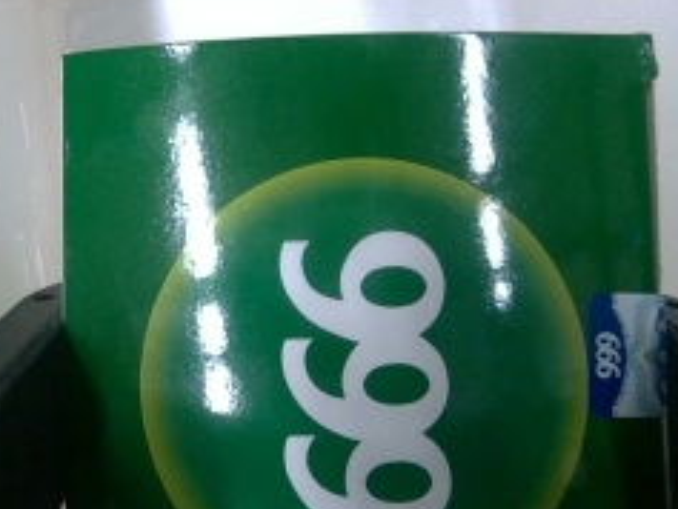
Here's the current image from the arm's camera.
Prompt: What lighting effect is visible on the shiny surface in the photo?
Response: Bright, streaky reflections

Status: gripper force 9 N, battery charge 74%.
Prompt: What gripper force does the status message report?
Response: 9 N

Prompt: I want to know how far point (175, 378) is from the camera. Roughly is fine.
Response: Approx. 8 cm

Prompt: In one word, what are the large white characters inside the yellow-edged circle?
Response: Numerals

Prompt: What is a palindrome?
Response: A palindrome is a word or phrase that reads the same forwards and backwards.

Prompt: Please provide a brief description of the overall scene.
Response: A glossy green package with a yellow-rimmed circle and large white characters fills most of the view. A small blue and white label is visible at its right side, and dark objects appear at the left and right edges. The background is pale.

